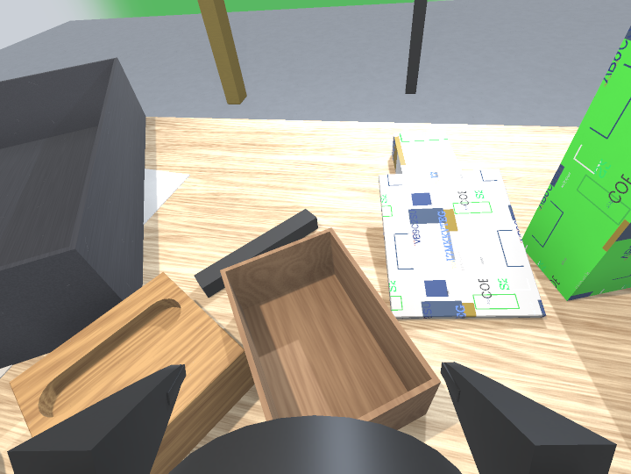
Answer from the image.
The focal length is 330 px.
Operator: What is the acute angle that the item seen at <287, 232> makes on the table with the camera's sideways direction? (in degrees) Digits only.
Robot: 39
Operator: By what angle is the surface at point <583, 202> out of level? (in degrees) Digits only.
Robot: 90
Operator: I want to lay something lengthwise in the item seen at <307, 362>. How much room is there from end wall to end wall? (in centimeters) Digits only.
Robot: 10.8
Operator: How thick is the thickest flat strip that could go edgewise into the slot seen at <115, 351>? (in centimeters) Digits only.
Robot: 2.3
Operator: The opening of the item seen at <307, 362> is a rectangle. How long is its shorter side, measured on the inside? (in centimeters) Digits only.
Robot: 7.2
